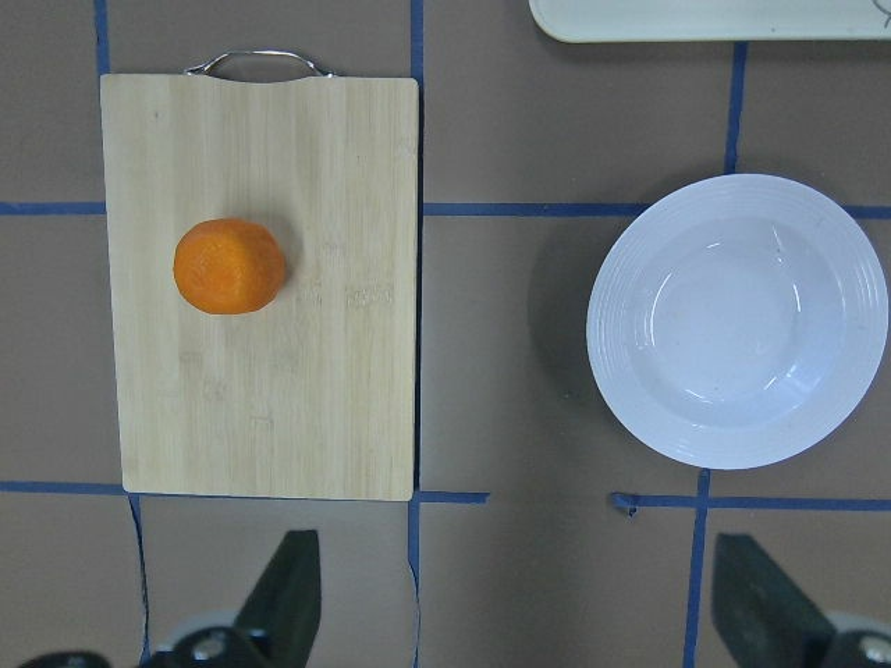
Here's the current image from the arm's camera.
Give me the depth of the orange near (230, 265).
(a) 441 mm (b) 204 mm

a

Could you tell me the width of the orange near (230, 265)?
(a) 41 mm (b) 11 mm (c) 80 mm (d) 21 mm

c

